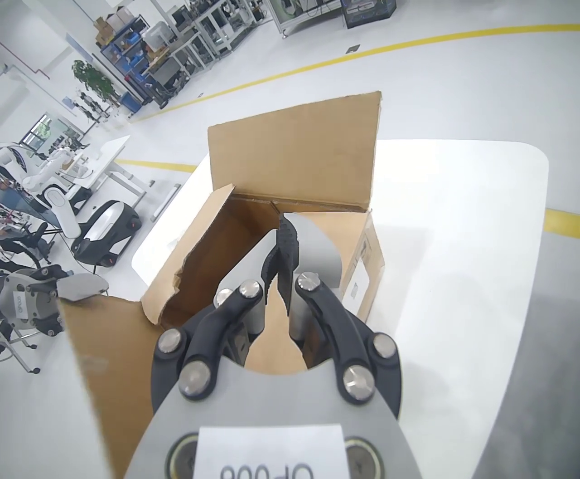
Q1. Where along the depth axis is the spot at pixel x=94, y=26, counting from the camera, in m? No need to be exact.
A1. 4.12m

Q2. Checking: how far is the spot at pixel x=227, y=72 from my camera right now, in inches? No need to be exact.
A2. 141in

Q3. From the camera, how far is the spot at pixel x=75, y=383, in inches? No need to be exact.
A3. 61in

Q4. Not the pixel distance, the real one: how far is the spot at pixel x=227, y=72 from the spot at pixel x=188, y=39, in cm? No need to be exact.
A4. 157cm

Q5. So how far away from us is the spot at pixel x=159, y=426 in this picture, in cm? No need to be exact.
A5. 5cm

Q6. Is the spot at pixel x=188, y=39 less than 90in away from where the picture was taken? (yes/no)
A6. no

